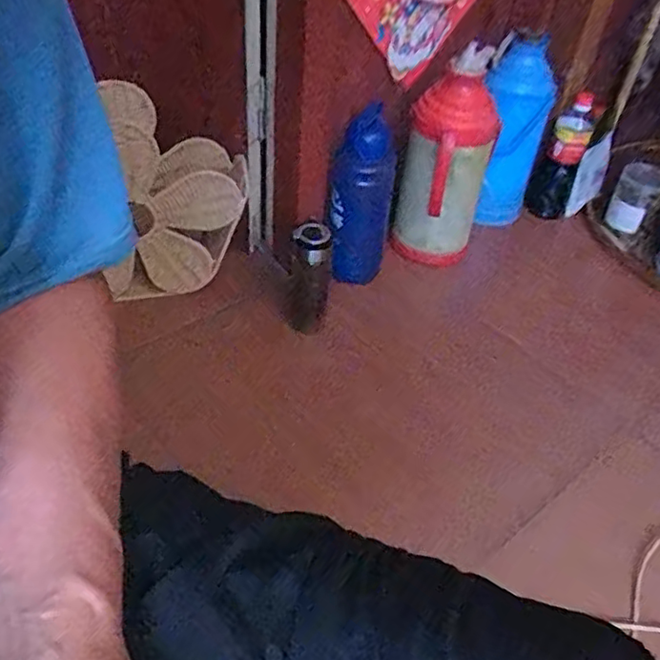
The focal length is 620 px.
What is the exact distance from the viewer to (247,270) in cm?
114.4

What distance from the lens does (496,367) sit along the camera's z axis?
113.9cm

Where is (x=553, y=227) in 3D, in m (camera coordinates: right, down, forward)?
(0.463, -0.212, 1.284)

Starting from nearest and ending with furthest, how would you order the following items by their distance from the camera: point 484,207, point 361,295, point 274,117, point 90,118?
point 90,118 → point 274,117 → point 361,295 → point 484,207

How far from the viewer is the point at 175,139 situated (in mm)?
973

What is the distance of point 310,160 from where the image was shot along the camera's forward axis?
40.05 inches

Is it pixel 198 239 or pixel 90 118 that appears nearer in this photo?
pixel 90 118

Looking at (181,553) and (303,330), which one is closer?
(181,553)

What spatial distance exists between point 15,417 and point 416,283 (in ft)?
3.02

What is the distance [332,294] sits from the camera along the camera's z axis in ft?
3.58

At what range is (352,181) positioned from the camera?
99.9 centimetres

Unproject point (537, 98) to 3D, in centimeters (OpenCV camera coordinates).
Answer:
(35.2, -39.3, 105.4)

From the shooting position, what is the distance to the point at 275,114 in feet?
3.21

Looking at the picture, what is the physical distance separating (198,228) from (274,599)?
31.67 inches

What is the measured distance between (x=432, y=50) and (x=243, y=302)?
53.9 centimetres

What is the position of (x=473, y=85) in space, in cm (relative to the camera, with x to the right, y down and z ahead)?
(23.0, -39.2, 99.5)

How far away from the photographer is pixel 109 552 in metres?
0.29

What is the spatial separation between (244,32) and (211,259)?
1.159 ft

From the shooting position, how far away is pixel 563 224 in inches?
49.59

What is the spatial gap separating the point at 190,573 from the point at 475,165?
880 mm

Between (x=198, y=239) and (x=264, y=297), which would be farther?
(x=264, y=297)

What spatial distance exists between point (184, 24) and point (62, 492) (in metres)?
0.76

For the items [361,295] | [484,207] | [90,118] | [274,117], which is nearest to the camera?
[90,118]
